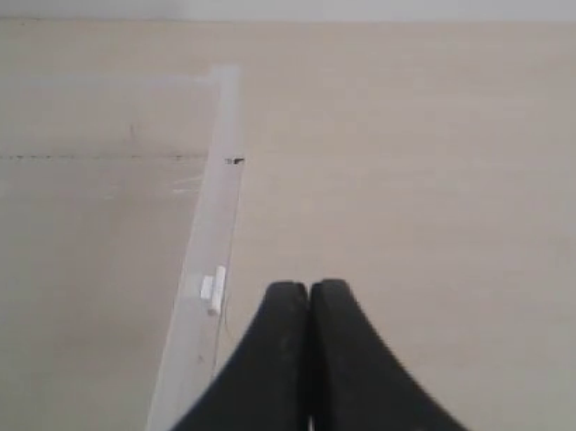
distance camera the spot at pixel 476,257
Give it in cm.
38.1
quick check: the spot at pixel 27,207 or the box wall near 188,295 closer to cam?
box wall near 188,295
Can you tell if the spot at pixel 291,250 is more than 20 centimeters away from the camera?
yes
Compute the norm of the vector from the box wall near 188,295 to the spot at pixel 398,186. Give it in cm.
19.9
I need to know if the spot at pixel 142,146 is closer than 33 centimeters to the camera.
no
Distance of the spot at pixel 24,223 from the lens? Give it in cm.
38.1
